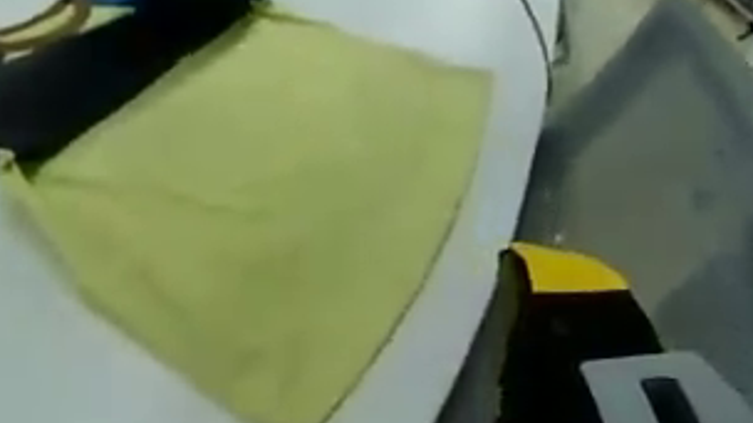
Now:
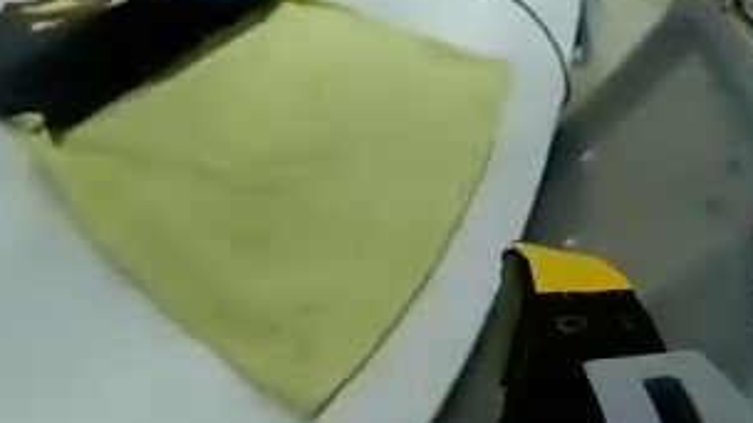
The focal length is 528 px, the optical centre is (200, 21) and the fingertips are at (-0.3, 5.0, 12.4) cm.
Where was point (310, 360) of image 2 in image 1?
[296, 389]
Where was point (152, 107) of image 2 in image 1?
[127, 136]
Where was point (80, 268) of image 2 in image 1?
[59, 308]
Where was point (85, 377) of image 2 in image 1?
[69, 416]
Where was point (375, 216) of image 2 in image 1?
[358, 238]
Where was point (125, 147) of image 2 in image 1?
[100, 180]
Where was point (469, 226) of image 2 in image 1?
[455, 241]
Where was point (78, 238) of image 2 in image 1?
[55, 278]
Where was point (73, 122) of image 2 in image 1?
[46, 156]
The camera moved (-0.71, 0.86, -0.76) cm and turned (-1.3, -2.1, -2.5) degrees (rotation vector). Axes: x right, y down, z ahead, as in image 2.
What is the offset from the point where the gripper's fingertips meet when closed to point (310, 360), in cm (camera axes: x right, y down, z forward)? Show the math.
Same point in image 1: (296, 389)
Lens distortion: too large to triangulate
Depth by eye ≈ 21.0 cm
Right of the camera ≈ 5.2 cm
Down from the camera ≈ 16.2 cm
Offset = (right, down, depth) - fingertips = (5.2, 16.2, 21.0) - (-0.3, 5.0, 12.4) = (5.5, 11.2, 8.6) cm
Would the fingertips close on that exact spot? no
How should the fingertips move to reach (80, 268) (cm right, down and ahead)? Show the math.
Same point in image 1: (59, 308)
Lens distortion: too large to triangulate
Depth by eye ≈ 25.9 cm
Right of the camera ≈ -6.5 cm
Down from the camera ≈ 13.4 cm
Offset = (right, down, depth) - fingertips = (-6.5, 13.4, 25.9) - (-0.3, 5.0, 12.4) = (-6.2, 8.4, 13.5) cm
Would the fingertips close on that exact spot? no
